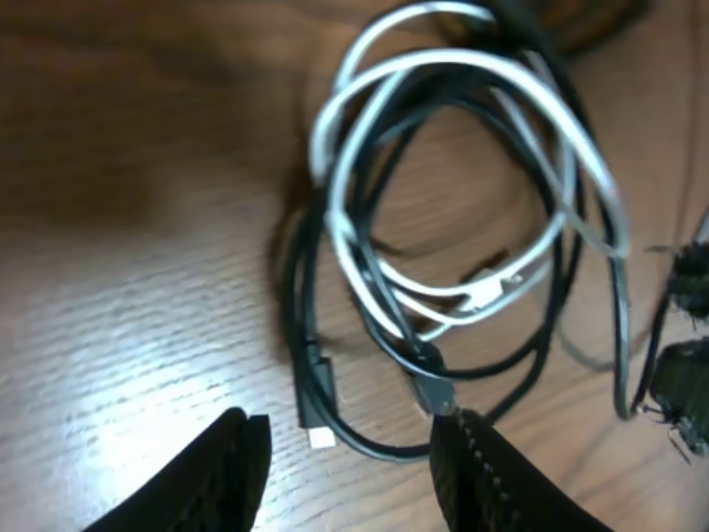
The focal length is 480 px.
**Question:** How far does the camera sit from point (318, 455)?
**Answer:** 17.6cm

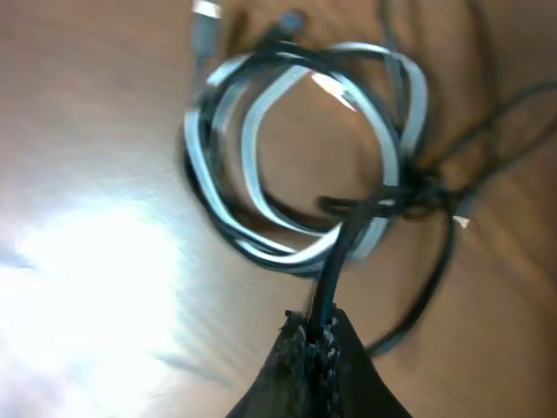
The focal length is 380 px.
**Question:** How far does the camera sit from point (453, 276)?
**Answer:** 24.4cm

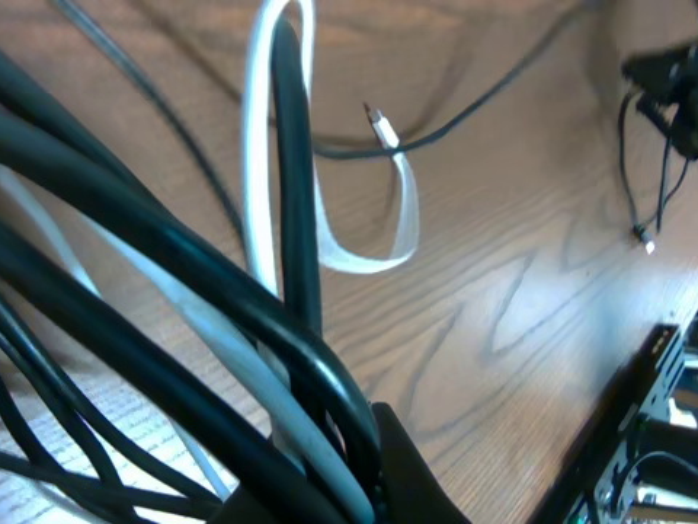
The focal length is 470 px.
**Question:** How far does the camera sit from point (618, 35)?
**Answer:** 51.4cm

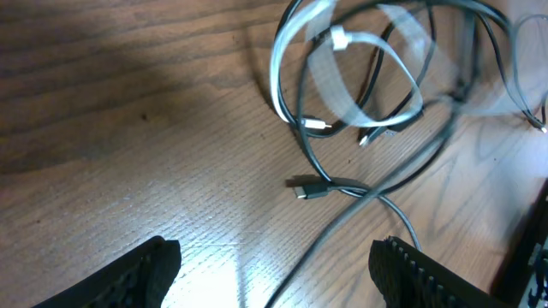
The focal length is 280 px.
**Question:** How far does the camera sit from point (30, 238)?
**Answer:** 12.5cm

